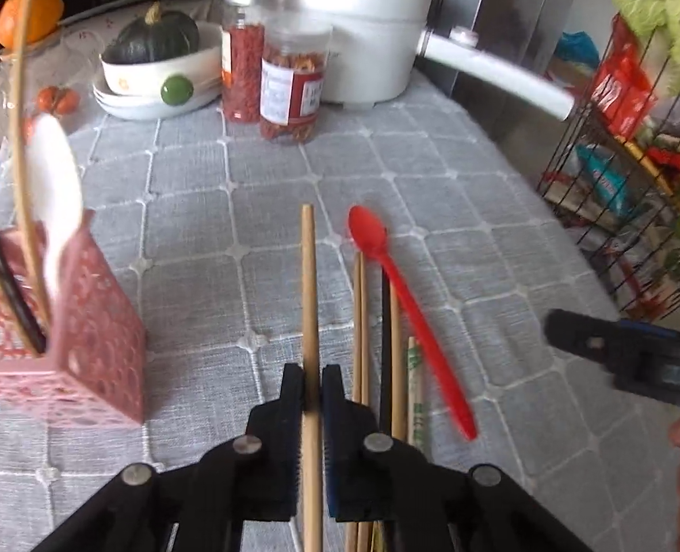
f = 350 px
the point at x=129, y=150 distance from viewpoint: 0.287m
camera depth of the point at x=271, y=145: 0.317m
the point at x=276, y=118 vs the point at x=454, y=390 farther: The point at x=276, y=118
